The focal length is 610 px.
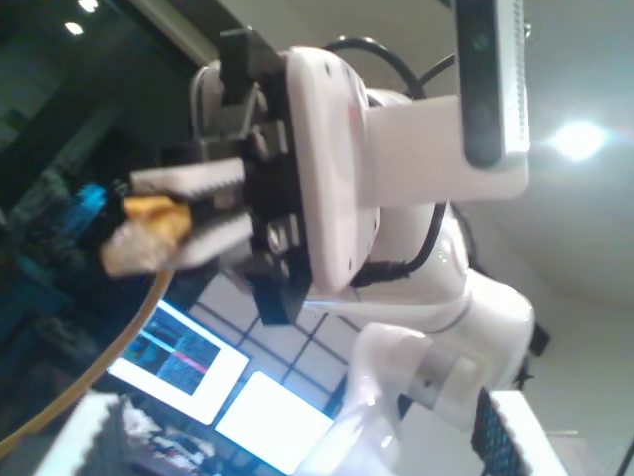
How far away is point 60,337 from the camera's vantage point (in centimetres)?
287.3

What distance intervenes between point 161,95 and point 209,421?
1.791 metres

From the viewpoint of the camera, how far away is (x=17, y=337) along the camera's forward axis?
2.783m

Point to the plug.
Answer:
[131, 253]

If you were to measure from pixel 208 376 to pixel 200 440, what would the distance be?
234 millimetres

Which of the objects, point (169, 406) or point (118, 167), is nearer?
point (169, 406)

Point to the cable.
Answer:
(102, 364)

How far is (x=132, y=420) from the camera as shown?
81.25 inches

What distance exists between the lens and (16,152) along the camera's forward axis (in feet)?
9.603

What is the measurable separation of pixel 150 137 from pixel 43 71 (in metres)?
0.584

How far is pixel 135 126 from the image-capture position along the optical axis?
321.0 centimetres

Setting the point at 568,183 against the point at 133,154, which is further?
the point at 133,154

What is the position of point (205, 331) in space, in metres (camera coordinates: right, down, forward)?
(-0.427, 0.358, 2.338)

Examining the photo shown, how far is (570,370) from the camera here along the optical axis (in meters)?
3.503

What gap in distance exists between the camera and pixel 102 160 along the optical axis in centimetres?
312.3

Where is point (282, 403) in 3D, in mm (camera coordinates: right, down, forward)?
(-140, 672, 2478)

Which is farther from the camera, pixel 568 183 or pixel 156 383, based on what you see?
pixel 568 183

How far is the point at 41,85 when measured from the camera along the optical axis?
3.007 meters

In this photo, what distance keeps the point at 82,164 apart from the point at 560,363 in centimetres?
285.6
